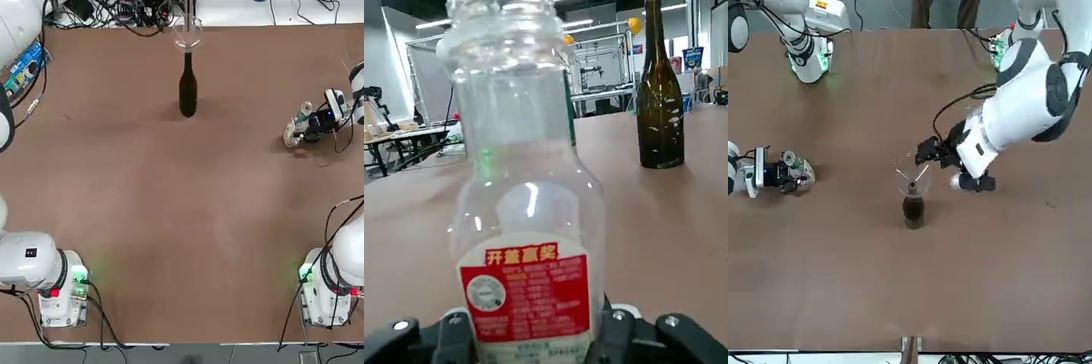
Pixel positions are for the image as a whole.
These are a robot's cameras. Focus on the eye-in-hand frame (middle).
Q: Camera-to-surface at (600, 351) range? (Unit: centimeters) Round it. Answer in a sentence.
A: The camera is separated from the surface at (600, 351) by 8 centimetres.
Q: Tell me the distance from the camera to the drink at (524, 228). (Unit: centimeters) Round it. Answer in a sentence.
A: The estimated depth of the drink at (524, 228) from the camera is 9 centimetres.
Q: Compute the depth of the surface at (687, 209) in camera coordinates. (Unit: centimeters) Round it. Answer in a sentence.
A: The camera sees the surface at (687, 209) at a depth of 37 centimetres.
Q: Using depth, how far is the drink at (524, 228) from the surface at (683, 329)? (Unit: centimeters) Round it. Answer in a sentence.
A: The vector from the drink at (524, 228) to the surface at (683, 329) has a length of 6 centimetres.
Q: Who's closer to the camera, the surface at (721, 177) or the surface at (550, 291)? Answer in a sentence.
A: Looking at the surface at (721, 177) and the surface at (550, 291), what sits nearer the lens is the surface at (550, 291).
Q: How much is the distance from the surface at (550, 291) to the surface at (600, 351)? (Unit: centimeters) Round it. Answer in a sentence.
A: The 3D distance between the surface at (550, 291) and the surface at (600, 351) comes to 2 centimetres.
Q: The surface at (389, 205) or the surface at (385, 346): which one is farther away from the camera? Answer in a sentence.
A: Comparing the surface at (389, 205) with the surface at (385, 346), the object at greater depth is the surface at (389, 205).
